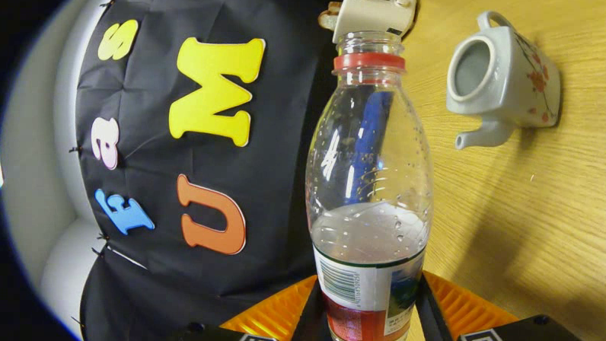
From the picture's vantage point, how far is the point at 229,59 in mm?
612

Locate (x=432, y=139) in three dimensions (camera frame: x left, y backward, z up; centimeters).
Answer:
(-17.7, -29.6, 5.1)

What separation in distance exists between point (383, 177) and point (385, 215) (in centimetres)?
1.7

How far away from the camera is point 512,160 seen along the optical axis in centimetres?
14.6

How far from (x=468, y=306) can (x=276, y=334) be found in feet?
0.280

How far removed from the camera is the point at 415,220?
0.085 metres

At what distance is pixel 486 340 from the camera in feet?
0.136

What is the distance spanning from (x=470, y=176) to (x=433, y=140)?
0.106 metres

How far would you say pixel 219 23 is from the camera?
22.43 inches

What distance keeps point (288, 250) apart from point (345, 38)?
74.2 centimetres

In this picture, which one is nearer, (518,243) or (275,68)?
(518,243)

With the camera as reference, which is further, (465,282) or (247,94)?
(247,94)

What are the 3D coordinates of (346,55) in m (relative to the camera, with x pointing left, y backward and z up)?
(-0.015, -0.089, 0.055)

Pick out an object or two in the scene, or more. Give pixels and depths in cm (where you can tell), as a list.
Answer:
- wooden table (594,218)
- clear water bottle (369,149)
- white flowered teapot (504,81): 9.5 cm

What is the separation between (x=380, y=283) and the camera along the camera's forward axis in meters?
0.088

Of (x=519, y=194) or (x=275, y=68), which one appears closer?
(x=519, y=194)

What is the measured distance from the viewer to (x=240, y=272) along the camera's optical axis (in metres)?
0.772

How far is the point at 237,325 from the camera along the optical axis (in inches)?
3.17
